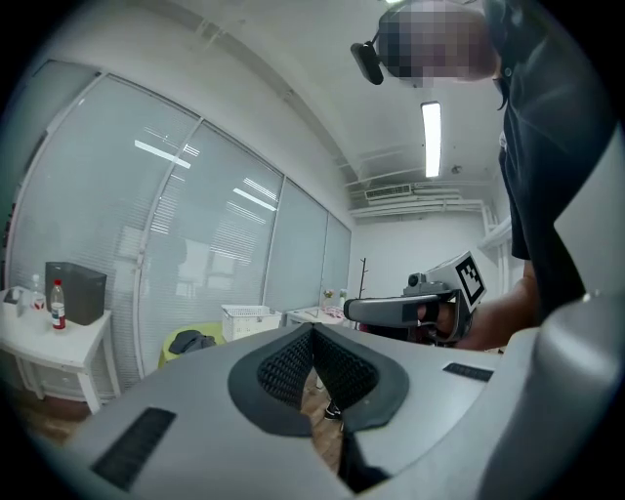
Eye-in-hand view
camera range to pixel (196, 152) = 0.89 m
measured distance pixel (434, 199) to pixel (290, 163) = 2.65 m
camera-to-pixel (433, 249) distance = 2.54 m
pixel (290, 163) depth from viewpoint = 1.76 m
pixel (364, 157) depth value = 2.40 m
